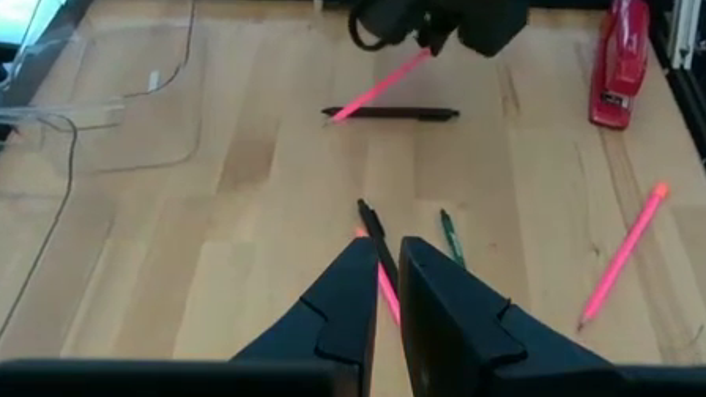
Depth estimate for the surface at (657, 104), please. Give it in inches. Digits only.
22
What distance is the surface at (78, 93) from the camera at, in inches? Digits only.
22
For this image, is the surface at (44, 37) less than 10 in away from the camera? Reply YES or NO.
NO
depth from camera for the surface at (263, 196)
Give it in inches. Digits only.
19
Which is closer to where the photo was taken from, the surface at (672, 284) or the surface at (178, 140)?
surface at (672, 284)
How far back from the lens is the surface at (361, 230), in inches? Digits only.
18
What distance separates the surface at (78, 93) from the surface at (178, 140), in inches? Digits only.
6
What's the spatial distance between the surface at (361, 230) and the surface at (657, 104), in inches? Digits only.
14
